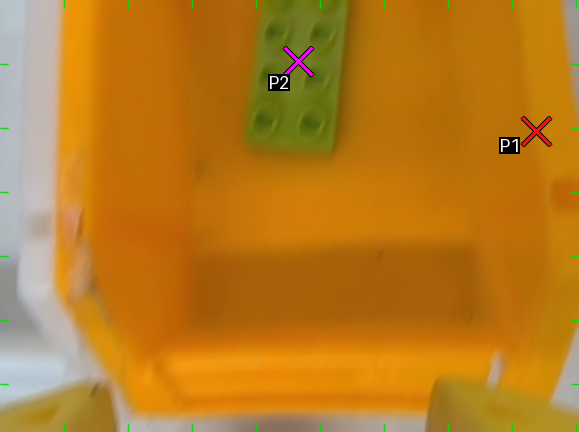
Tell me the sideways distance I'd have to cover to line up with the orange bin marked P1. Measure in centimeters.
right by 5.8
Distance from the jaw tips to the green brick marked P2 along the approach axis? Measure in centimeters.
13.8
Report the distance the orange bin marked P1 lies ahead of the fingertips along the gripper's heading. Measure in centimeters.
5.2
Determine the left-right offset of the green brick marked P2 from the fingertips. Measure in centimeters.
right by 1.1
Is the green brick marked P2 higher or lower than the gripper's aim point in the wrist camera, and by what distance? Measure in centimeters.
up by 2.3
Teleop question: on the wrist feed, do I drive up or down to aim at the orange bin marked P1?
up
